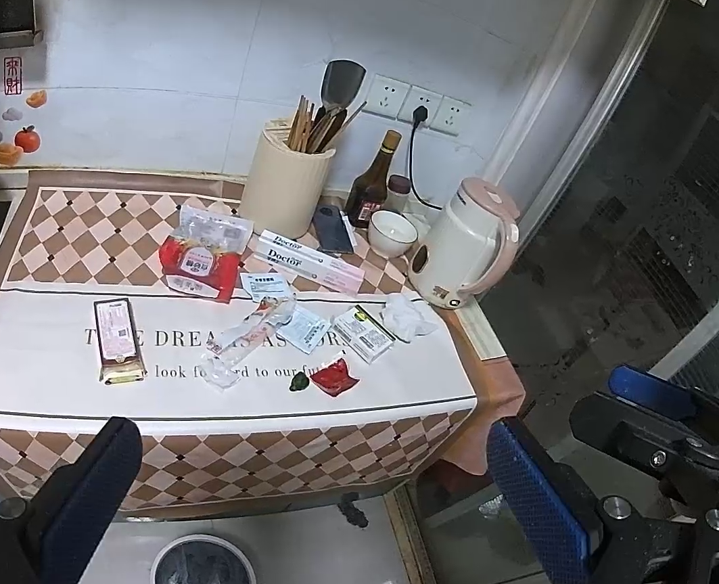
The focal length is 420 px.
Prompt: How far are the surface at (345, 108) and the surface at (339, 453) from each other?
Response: 0.584 meters.

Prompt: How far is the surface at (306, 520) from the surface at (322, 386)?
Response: 0.791 meters.

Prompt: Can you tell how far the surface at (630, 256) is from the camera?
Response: 0.709 meters.

